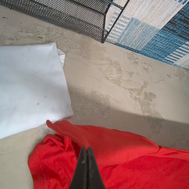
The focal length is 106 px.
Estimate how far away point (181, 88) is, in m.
0.490
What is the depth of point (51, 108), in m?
0.270
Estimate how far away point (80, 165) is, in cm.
7.1
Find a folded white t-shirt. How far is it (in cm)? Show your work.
Location: (13, 91)
Edges: (11, 45), (19, 132)
Size in the image = sqrt((19 - 11)**2 + (132 - 45)**2) = 87 px
Actual size ~ 21.9 cm
Depth = focal length * actual size / size in the image = 106 * 21.9 / 87 = 26.7 cm
